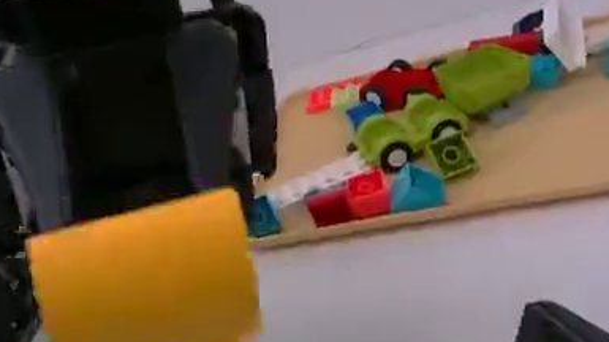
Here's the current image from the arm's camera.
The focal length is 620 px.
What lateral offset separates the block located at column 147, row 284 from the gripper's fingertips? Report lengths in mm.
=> Roughly 14 mm left for the block located at column 147, row 284.
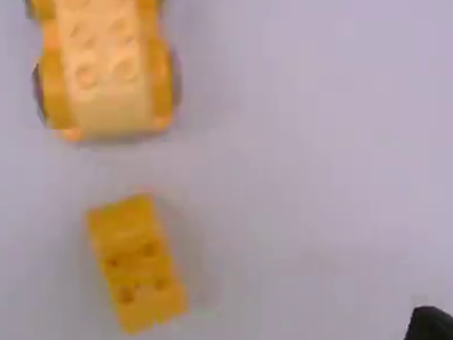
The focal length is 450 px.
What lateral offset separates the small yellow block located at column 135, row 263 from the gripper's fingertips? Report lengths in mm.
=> Roughly 26 mm left for the small yellow block located at column 135, row 263.
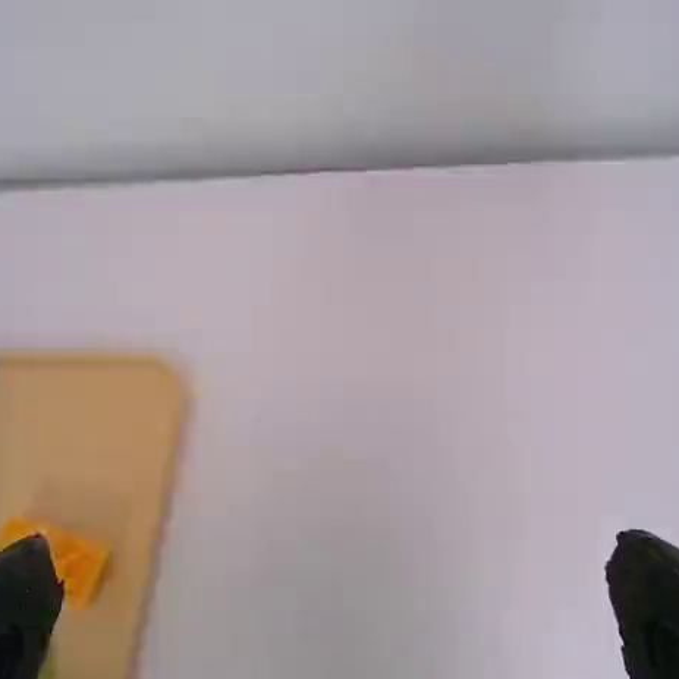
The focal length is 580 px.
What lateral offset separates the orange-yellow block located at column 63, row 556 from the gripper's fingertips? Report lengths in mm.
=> Roughly 142 mm left for the orange-yellow block located at column 63, row 556.
